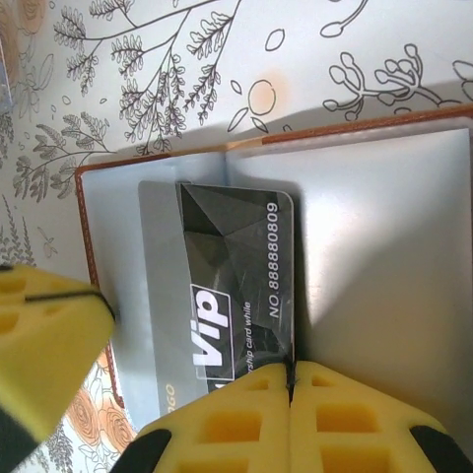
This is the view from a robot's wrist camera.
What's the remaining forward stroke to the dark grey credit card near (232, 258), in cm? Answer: 1.5 centimeters.
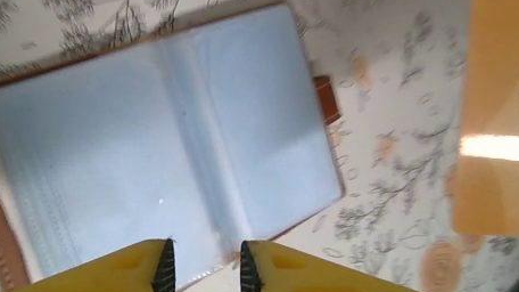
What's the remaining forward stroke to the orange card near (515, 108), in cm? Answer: 5.2 centimeters.
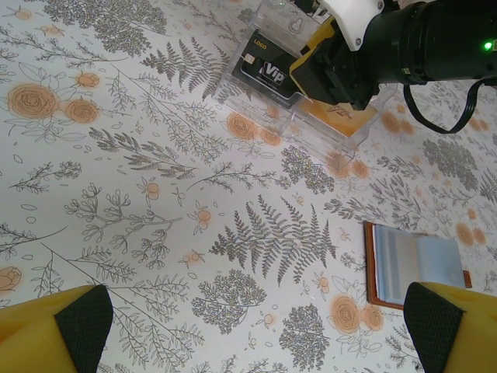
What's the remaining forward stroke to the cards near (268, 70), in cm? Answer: 31.6 centimeters.
